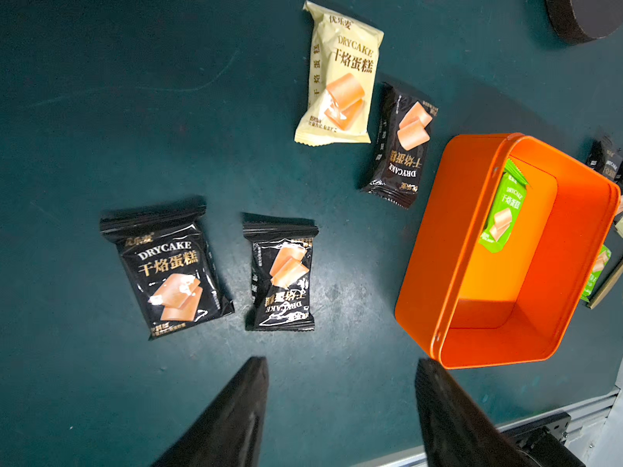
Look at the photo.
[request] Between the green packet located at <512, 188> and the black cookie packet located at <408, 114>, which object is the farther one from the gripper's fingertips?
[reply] the green packet
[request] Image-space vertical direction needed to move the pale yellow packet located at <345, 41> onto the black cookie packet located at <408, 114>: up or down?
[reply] down
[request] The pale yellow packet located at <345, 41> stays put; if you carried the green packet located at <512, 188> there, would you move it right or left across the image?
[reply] left
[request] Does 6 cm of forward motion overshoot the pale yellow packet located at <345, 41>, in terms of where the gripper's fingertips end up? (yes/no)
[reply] no
